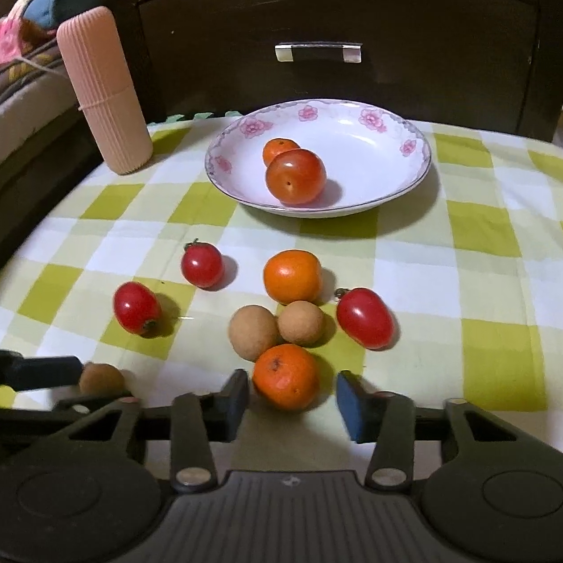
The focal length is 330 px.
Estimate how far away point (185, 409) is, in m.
0.085
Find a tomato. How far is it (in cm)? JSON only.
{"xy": [295, 176], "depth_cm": 21.5}
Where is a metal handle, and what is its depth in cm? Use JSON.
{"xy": [318, 51], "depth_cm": 27.0}
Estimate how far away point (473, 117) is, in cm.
28.6
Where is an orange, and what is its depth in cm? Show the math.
Pixel: (286, 377)
Endpoints: (260, 355), (316, 397)
Span in pixels = √((316 - 260)² + (397 - 355)²) = 70 px
Real span ≈ 3.3 cm
Distance = focal length · real span / span in pixels = 330 · 3.3 / 70 = 15.6 cm
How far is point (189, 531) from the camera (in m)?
0.041
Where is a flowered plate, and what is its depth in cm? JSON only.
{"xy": [368, 161], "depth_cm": 27.0}
